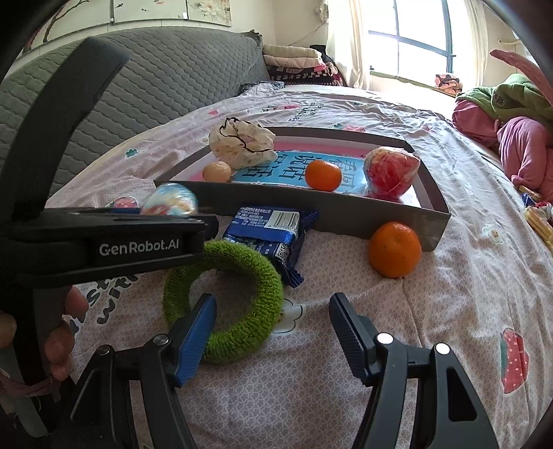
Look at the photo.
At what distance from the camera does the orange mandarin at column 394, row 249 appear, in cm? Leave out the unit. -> 12
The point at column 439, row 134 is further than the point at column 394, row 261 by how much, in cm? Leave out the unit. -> 27
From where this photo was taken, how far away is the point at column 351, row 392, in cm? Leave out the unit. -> 9
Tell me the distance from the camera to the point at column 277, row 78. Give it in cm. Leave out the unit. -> 150
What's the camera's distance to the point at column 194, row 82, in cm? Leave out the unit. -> 80
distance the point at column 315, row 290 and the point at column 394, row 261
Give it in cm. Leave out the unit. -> 6
